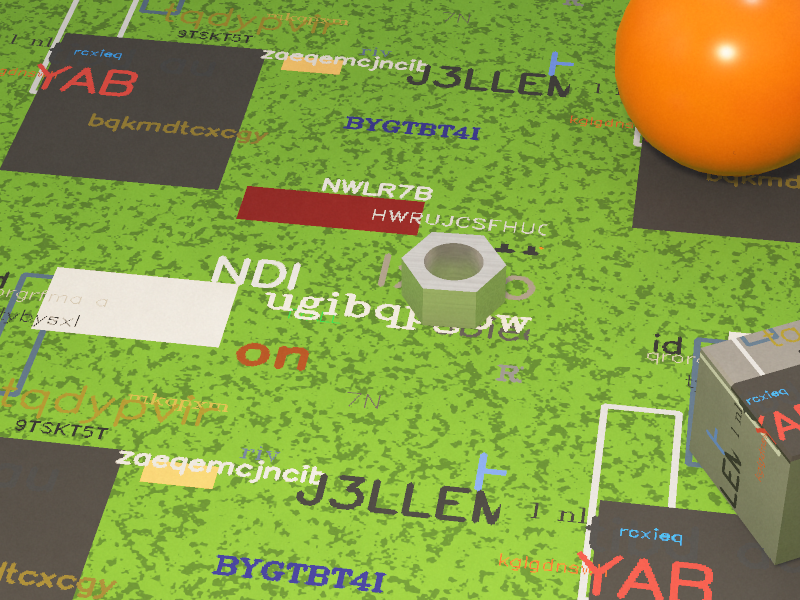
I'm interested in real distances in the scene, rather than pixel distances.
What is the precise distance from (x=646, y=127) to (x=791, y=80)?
4.7 cm

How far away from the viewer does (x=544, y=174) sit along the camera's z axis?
68.9 centimetres

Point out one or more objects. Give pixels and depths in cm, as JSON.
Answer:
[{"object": "nut", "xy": [453, 280], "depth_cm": 62.7}]

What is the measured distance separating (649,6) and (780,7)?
0.126 ft

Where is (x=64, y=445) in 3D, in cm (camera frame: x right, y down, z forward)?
(-8.8, 3.8, 59.6)

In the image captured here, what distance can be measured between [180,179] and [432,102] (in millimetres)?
87

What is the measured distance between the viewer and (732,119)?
0.65 meters

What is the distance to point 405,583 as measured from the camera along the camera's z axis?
55.7 cm

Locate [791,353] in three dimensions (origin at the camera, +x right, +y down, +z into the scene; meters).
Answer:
(0.098, 0.013, 0.568)

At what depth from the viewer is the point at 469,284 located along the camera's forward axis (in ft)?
2.05

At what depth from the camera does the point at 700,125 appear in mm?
653

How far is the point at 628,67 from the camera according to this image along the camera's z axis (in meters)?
0.67

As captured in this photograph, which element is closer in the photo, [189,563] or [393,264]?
[189,563]

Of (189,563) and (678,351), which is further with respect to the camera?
(678,351)

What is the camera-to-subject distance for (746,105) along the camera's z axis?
646 mm

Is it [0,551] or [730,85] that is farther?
[730,85]

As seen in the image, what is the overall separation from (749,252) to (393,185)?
10.9 centimetres

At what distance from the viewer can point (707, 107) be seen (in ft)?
2.13
